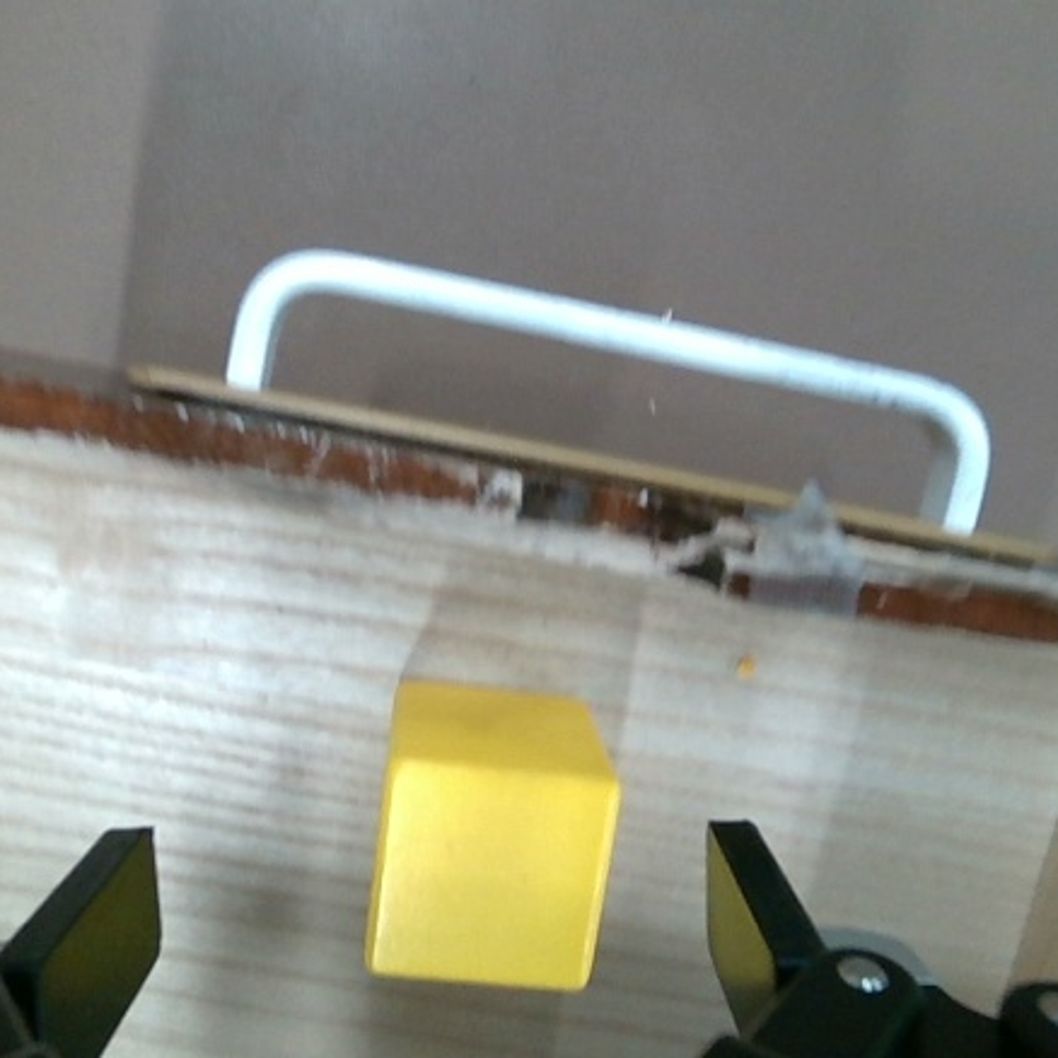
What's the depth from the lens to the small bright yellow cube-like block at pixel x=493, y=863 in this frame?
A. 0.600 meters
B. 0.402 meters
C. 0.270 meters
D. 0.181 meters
D
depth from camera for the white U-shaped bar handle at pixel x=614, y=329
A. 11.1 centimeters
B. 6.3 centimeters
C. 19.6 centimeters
C
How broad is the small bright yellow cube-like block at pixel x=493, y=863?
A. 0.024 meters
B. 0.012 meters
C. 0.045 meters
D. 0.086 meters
C
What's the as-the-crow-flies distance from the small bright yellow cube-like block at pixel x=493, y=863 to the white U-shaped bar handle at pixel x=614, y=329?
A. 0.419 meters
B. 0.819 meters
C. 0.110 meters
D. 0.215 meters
C
